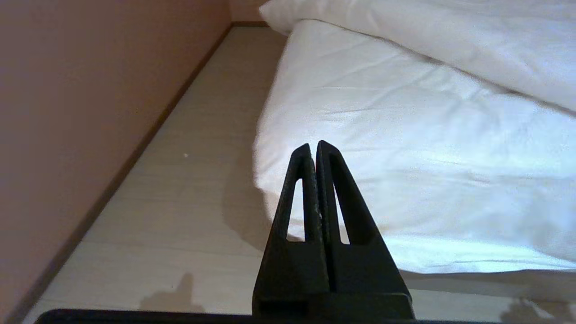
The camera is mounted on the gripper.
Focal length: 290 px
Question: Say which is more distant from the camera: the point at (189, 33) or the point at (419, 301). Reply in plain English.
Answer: As for the point at (189, 33) and the point at (419, 301), the farther away is the point at (189, 33).

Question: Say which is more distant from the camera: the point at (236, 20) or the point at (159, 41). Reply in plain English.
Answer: As for the point at (236, 20) and the point at (159, 41), the farther away is the point at (236, 20).

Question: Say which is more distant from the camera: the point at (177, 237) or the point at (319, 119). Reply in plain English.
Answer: As for the point at (177, 237) and the point at (319, 119), the farther away is the point at (177, 237).

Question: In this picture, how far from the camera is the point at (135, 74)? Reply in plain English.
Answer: The camera is separated from the point at (135, 74) by 1.24 m.

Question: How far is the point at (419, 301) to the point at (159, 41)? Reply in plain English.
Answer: The estimated distance from the point at (159, 41) to the point at (419, 301) is 1.50 m.

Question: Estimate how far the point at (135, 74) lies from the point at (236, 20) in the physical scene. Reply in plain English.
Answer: Measured in 3D, the distance from the point at (236, 20) to the point at (135, 74) is 1.43 m.

